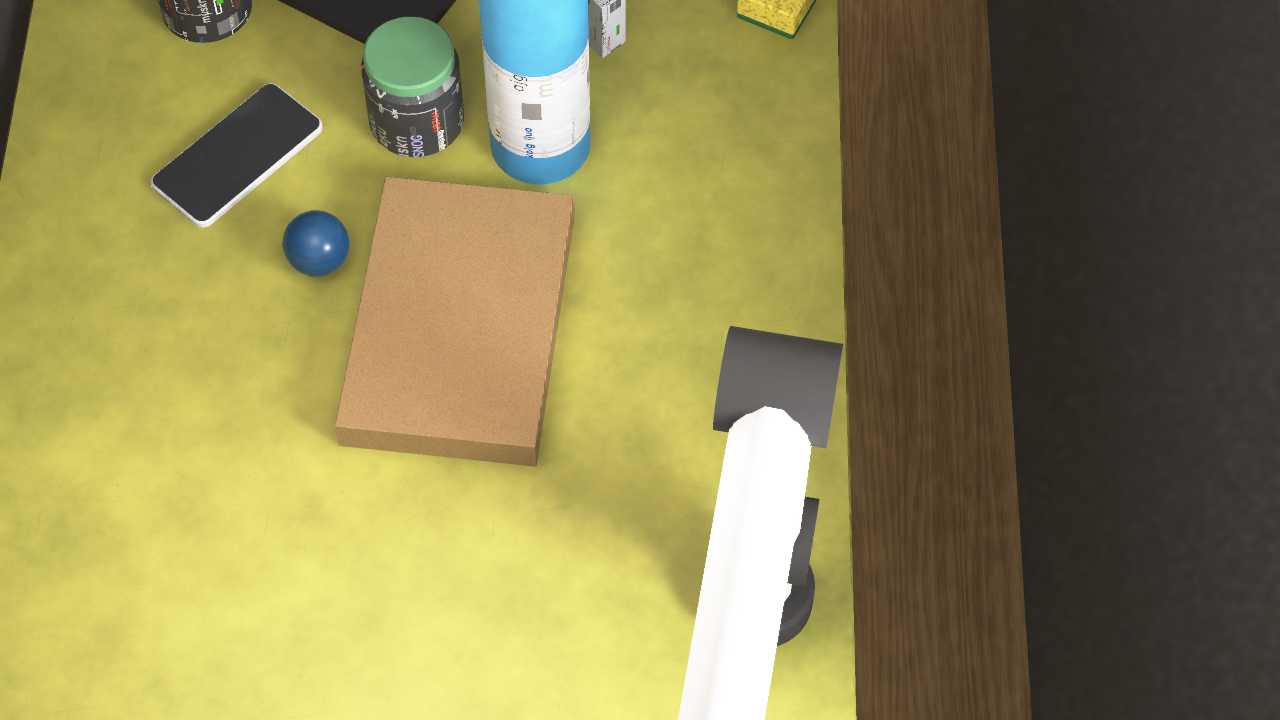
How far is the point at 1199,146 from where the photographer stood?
1.923m

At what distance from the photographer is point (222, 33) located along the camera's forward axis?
2177mm

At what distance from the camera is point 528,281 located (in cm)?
202.3

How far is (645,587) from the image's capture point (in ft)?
6.305

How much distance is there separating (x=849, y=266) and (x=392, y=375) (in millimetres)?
1115

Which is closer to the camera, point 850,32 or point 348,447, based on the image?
point 348,447

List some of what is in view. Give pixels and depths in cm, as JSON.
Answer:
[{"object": "box", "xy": [457, 322], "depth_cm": 200.3}, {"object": "ball", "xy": [316, 243], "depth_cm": 202.0}]

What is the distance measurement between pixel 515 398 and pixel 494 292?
0.103 metres

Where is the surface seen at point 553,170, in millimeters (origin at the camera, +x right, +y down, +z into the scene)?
(-75, -164, 2099)

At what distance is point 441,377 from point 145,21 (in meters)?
0.485

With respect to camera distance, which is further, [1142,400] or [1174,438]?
[1142,400]

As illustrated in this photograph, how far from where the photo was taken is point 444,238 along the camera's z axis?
6.706 ft

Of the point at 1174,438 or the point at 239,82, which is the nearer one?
the point at 1174,438

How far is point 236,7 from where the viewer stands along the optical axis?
2164mm

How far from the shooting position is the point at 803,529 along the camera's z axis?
1781mm

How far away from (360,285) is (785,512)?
2.277 feet

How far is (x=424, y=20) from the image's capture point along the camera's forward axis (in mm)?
2075

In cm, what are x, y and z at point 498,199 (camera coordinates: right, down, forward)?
(-12.0, -13.6, 206.4)
